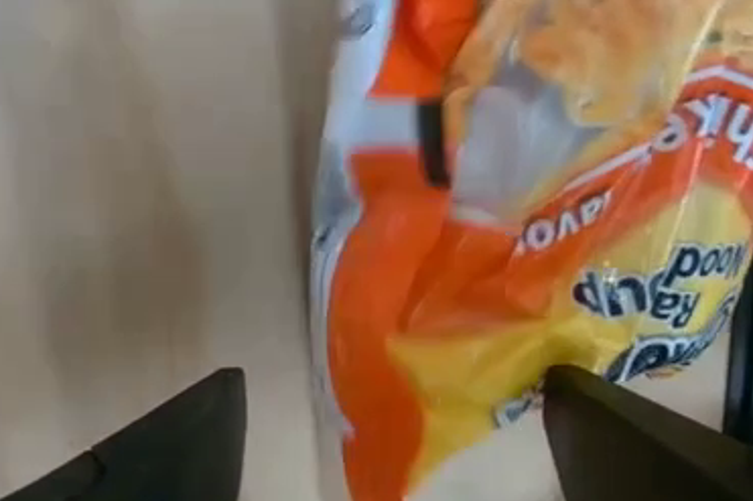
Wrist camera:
to point at the orange ramen packet located at (567, 175) how must the gripper move in left right and up down
Use cm. Round it. Count right and down as positive. [+3, -4]
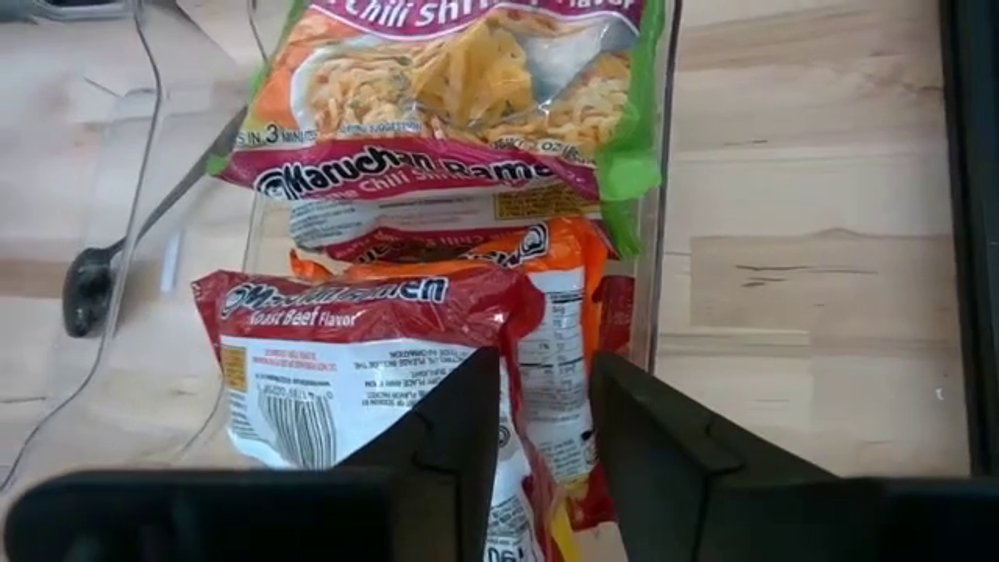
to point at the green-edged pack located at (455, 94) how must the gripper move in left right and up down
Use cm. Round it. Count right and down as positive. [-2, -6]
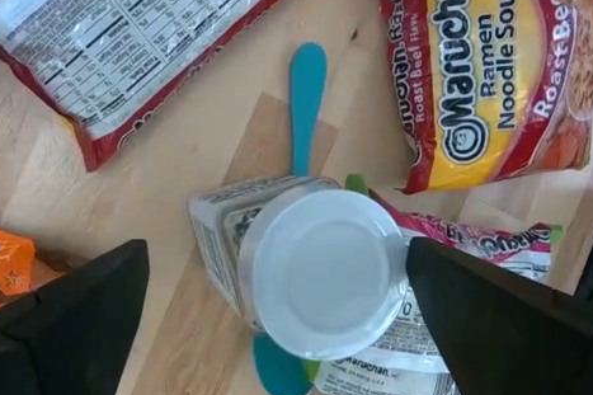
to point at the teal utensil located at (305, 81) how must the gripper move in left right and up down
Use cm. Round it. Count right and down as positive. [+2, -3]
